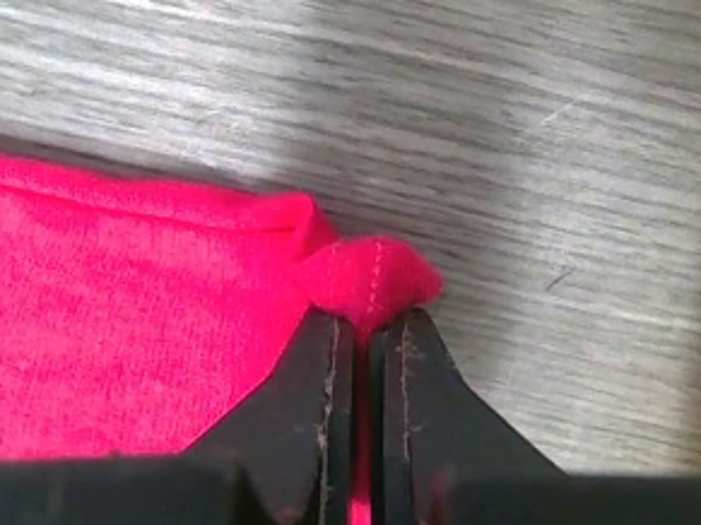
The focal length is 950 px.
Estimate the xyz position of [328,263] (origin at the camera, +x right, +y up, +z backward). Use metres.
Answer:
(-0.003, 0.000, -0.145)

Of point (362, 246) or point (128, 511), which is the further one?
point (362, 246)

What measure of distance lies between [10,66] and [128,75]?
18mm

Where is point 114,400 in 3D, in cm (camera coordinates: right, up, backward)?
(-3.8, -2.2, -15.4)

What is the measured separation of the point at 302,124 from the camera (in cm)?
14.3

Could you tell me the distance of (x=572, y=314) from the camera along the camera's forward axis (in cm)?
15.2

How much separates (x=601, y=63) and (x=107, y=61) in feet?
0.241

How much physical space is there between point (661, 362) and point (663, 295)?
0.039 feet

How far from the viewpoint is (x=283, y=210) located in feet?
0.471

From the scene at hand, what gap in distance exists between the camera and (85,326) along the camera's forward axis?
151 millimetres

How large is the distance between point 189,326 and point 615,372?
7.0cm

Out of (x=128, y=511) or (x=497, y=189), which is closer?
(x=128, y=511)

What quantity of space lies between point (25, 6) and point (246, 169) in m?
0.040

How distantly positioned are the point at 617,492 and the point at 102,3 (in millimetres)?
122

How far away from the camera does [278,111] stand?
142 mm

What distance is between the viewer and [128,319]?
15.0 centimetres

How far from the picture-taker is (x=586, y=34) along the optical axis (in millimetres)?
137

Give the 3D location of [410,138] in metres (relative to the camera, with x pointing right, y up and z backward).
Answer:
(0.009, 0.019, -0.143)

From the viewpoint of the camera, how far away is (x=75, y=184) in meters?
0.144

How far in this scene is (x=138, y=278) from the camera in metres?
0.148

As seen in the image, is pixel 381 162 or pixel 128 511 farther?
pixel 381 162
